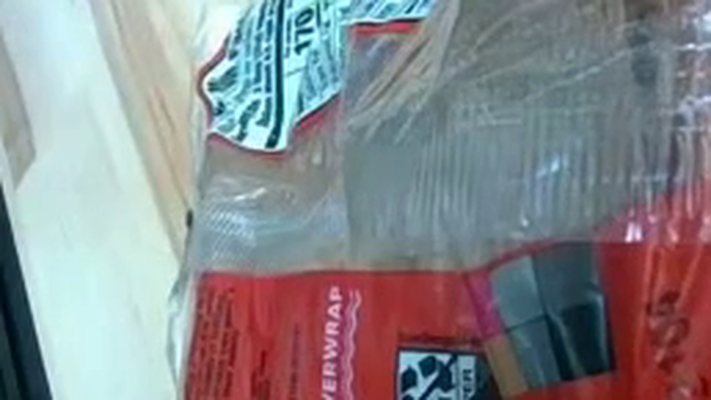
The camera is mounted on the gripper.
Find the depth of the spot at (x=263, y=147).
approximately 16.7 centimetres
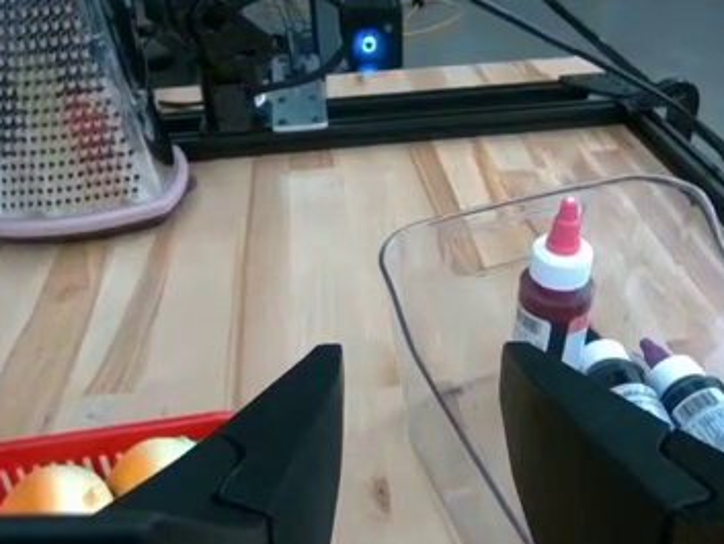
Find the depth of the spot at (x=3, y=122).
approximately 47.1 centimetres
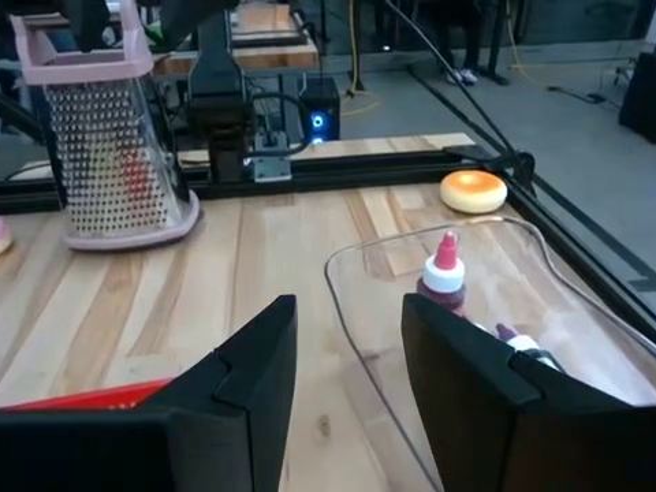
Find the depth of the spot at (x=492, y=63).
approximately 418.7 centimetres
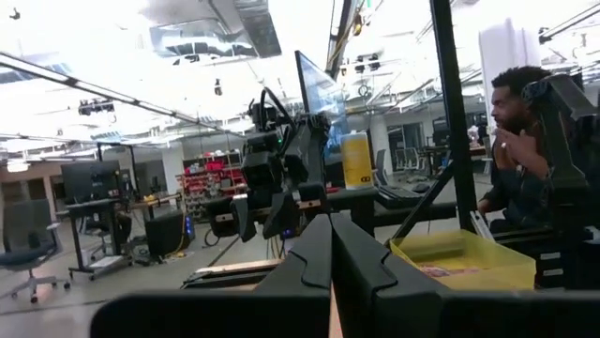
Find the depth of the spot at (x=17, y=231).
approximately 347.9 centimetres
